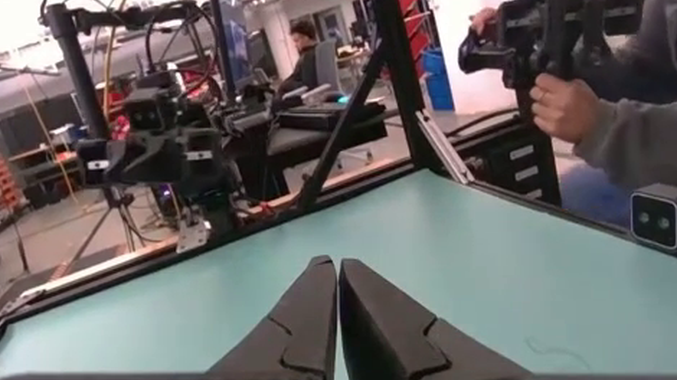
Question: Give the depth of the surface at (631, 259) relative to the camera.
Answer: Roughly 40.5 centimetres.

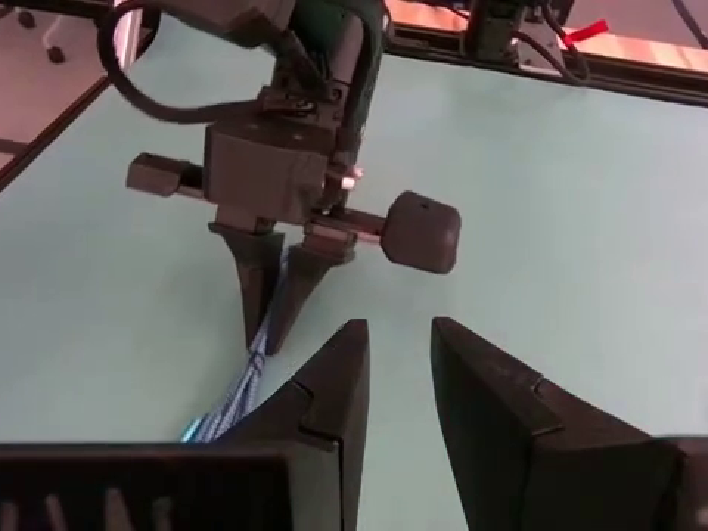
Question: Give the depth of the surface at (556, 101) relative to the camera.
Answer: Roughly 46.6 centimetres.

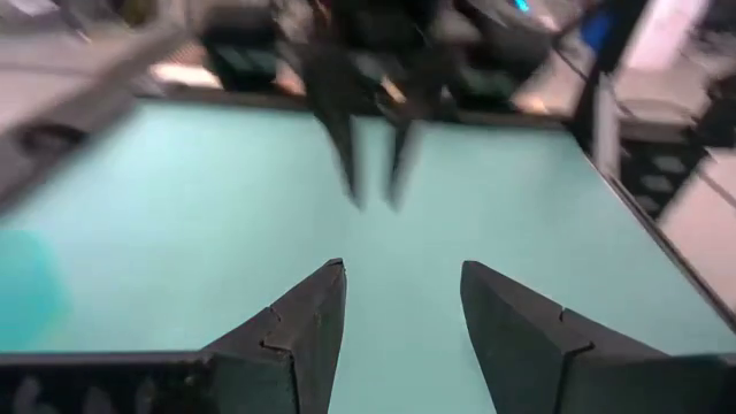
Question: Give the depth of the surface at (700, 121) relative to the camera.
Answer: Roughly 58.7 centimetres.

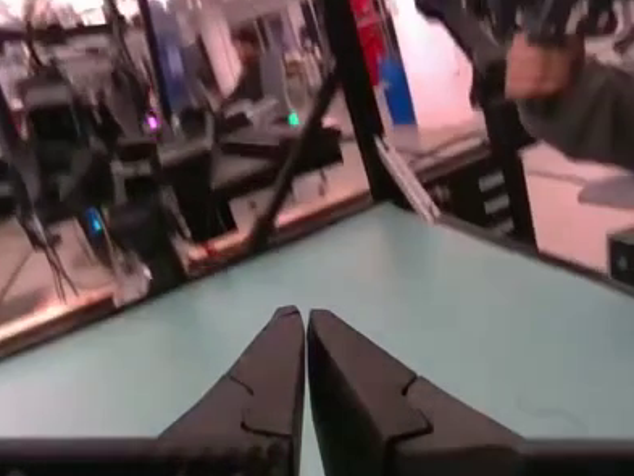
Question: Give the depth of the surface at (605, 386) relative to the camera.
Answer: Roughly 34.1 centimetres.

